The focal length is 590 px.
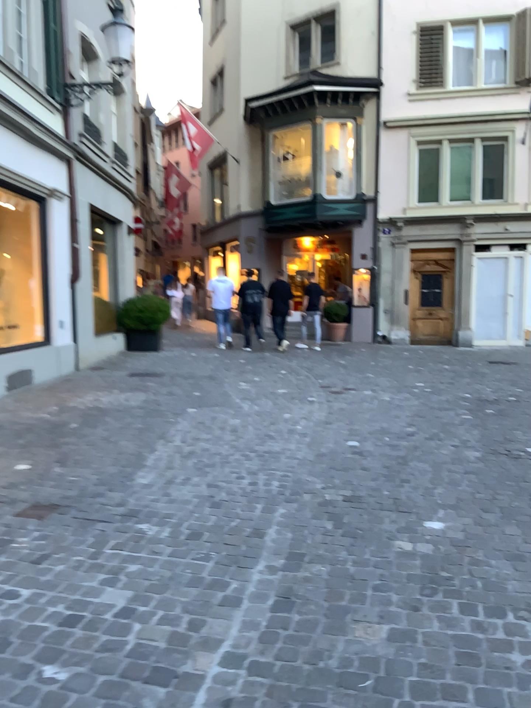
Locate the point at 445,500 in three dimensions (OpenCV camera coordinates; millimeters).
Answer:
(1039, 886, 3385)

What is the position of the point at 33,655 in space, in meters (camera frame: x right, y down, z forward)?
(-0.78, 1.05, 2.00)

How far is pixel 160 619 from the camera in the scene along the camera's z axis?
2.22 metres

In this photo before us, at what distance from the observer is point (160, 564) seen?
8.70 feet

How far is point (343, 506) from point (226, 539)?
29.9 inches

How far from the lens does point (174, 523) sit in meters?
3.11

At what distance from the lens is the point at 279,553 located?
9.09 ft

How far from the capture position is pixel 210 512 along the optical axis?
10.7ft

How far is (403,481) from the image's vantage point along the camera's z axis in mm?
3740

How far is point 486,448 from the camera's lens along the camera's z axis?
4445mm

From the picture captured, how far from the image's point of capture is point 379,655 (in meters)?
2.00

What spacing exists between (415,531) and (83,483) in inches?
79.0

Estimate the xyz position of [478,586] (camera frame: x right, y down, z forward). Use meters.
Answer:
(0.88, 0.98, 2.41)

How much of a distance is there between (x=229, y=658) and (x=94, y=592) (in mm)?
702

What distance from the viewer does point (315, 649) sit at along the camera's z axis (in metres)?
2.05
